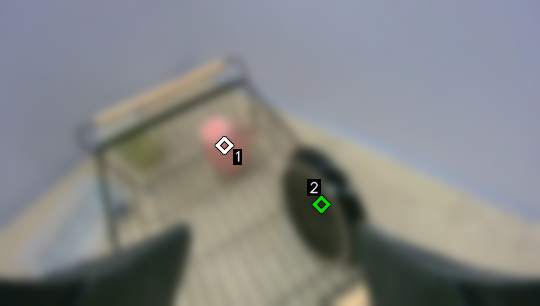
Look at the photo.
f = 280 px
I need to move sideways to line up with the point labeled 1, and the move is 88mm to the left.
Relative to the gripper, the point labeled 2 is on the right.
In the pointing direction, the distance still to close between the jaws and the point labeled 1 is 315mm.
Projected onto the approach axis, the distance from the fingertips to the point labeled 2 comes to 154mm.
